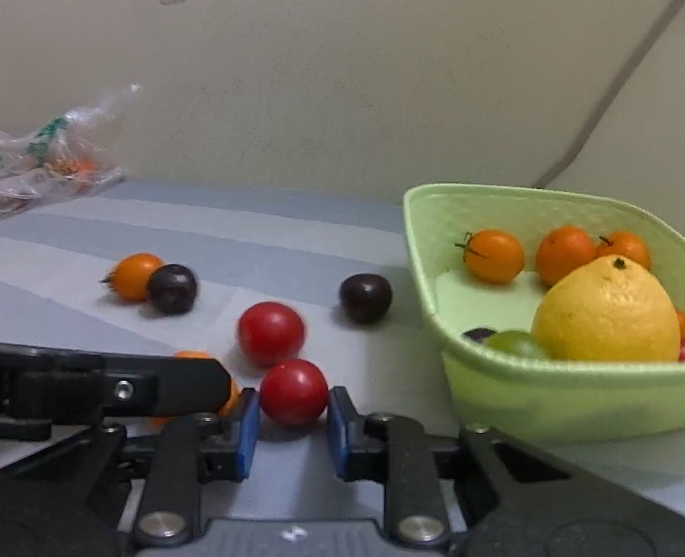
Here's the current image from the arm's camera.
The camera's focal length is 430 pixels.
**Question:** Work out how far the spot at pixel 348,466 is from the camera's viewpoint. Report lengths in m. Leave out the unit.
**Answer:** 0.097

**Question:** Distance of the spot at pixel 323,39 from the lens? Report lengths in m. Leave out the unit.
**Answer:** 0.332

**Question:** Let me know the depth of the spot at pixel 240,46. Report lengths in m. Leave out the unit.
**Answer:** 0.355

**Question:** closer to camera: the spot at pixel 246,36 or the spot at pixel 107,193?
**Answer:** spot at pixel 246,36

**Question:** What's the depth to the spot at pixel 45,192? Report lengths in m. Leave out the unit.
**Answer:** 0.406

